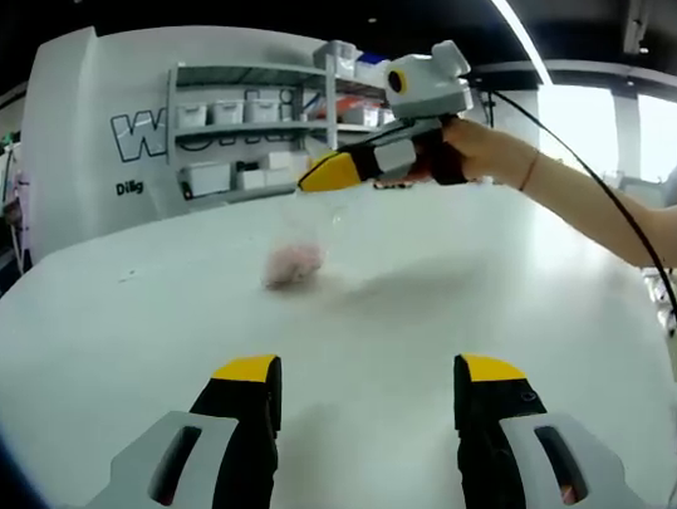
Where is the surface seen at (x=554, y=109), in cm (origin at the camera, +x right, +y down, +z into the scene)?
(409.0, -277.9, 329.0)

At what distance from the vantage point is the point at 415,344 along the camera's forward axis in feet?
0.652

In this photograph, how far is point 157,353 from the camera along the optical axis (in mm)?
188

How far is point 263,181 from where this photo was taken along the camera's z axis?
9.131 feet

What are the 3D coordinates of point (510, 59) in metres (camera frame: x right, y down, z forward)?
(3.116, -3.653, 3.195)

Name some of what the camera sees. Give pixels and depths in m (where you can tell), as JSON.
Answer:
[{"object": "white table", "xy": [462, 306], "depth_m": 0.245}, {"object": "black cable", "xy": [652, 254]}, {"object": "clear resealable bag", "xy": [297, 260]}]

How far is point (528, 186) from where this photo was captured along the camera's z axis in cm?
23.3

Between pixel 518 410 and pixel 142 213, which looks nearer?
pixel 518 410

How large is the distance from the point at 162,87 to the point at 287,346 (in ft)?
11.455

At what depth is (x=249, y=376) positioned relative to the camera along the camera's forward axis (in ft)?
0.305

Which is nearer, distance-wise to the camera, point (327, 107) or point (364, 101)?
point (327, 107)

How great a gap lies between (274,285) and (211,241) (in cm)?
30.1

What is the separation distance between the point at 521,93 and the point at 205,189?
5837 mm

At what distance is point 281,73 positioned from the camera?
8.378ft

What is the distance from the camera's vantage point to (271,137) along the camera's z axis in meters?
3.221

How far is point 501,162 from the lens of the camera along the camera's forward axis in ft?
0.759

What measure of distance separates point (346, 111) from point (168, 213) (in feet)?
8.858
